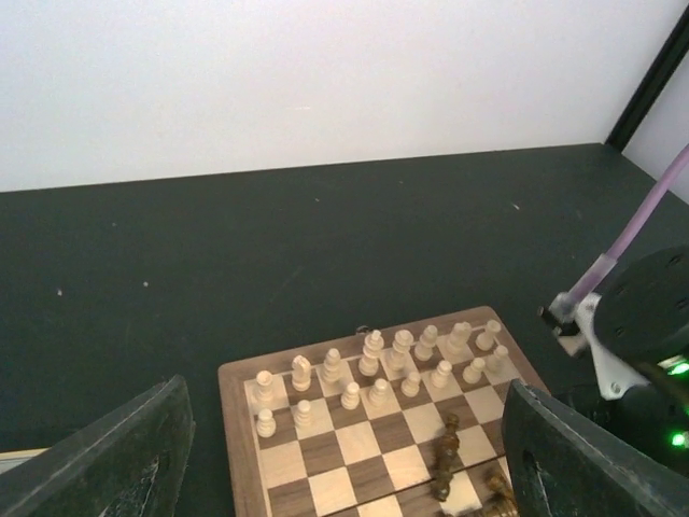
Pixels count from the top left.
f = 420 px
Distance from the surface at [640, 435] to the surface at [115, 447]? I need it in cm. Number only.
26.1
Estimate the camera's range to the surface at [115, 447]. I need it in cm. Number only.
6.6
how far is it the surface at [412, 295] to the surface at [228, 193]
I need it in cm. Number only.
29.4
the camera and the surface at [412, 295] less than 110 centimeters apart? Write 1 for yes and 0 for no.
1
